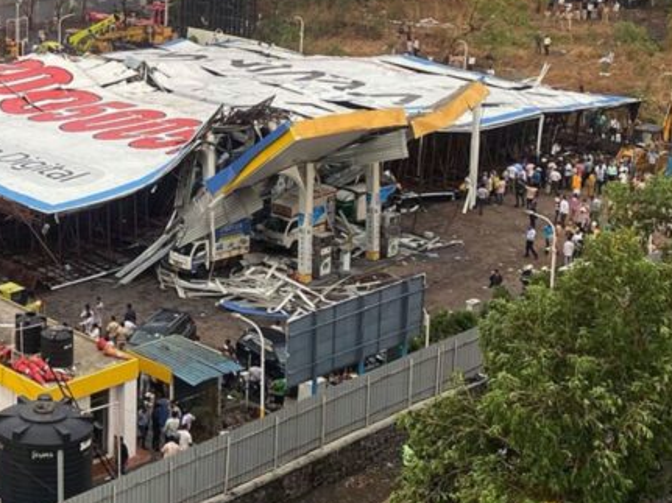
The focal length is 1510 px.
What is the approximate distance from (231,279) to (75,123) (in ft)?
26.0

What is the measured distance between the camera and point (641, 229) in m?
30.6

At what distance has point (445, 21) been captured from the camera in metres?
74.9

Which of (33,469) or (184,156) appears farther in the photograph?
(184,156)

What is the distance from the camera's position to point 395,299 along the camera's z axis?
31486 millimetres

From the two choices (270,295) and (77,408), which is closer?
(77,408)

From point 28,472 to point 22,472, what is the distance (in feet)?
0.37

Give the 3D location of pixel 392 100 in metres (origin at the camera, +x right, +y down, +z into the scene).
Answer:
(1.73, -4.65, 46.62)

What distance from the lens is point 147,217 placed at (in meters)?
43.3

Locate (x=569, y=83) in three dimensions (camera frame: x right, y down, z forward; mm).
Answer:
(10075, -7258, 65551)

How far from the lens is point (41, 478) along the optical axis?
24726 millimetres

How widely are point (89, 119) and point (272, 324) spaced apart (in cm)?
1110

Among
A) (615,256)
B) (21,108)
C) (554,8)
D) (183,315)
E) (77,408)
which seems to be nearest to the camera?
(615,256)

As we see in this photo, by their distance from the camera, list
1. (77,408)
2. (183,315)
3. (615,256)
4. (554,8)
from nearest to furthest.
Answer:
(615,256) < (77,408) < (183,315) < (554,8)

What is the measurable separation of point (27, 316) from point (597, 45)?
46.3 meters

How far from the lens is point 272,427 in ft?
89.7

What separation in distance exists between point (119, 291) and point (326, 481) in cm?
1189

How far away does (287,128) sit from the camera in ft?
120

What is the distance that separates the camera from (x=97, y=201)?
3765 centimetres

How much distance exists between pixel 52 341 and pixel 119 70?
854 inches

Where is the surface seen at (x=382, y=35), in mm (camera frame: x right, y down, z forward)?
(2286, -10605, 74143)

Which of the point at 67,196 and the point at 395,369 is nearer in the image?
the point at 395,369

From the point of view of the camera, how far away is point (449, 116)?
4210 cm
